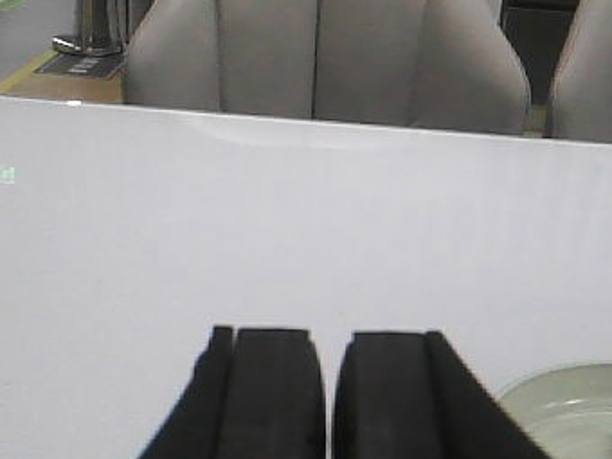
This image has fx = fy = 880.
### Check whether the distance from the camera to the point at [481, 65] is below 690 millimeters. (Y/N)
N

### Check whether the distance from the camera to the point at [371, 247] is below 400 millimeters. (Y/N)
N

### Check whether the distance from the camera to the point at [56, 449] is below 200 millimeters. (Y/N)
N

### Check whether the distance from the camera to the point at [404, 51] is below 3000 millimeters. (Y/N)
Y

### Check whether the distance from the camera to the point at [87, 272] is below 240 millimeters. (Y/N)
N

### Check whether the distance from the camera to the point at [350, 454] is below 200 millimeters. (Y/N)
Y

